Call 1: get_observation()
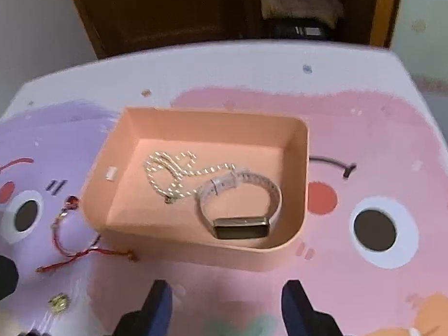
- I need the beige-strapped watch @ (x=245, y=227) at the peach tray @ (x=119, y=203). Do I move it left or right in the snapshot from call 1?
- left
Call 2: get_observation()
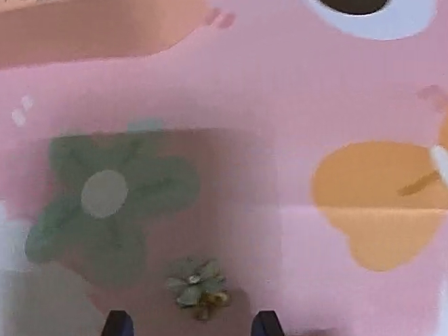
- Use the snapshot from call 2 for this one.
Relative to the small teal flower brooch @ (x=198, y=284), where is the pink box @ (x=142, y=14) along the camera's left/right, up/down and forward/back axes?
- left 0.9 inches, then up 4.2 inches, then forward 0.2 inches
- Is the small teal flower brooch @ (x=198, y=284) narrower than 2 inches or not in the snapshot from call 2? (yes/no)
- yes
